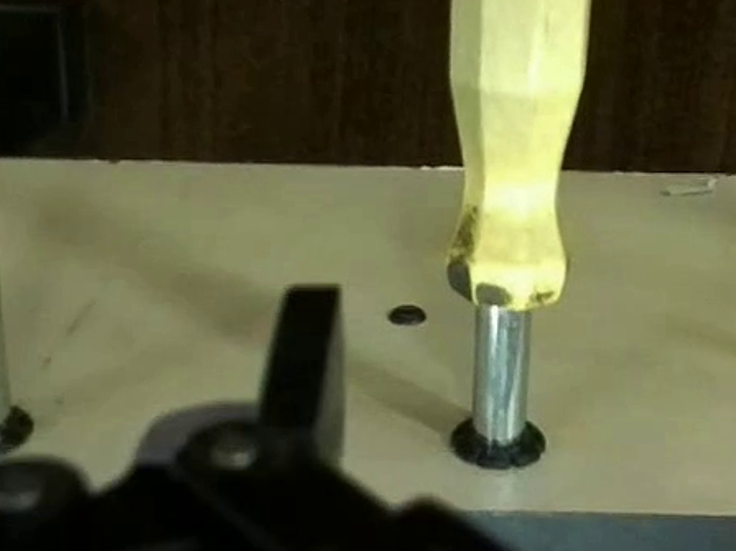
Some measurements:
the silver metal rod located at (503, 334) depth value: 33 centimeters
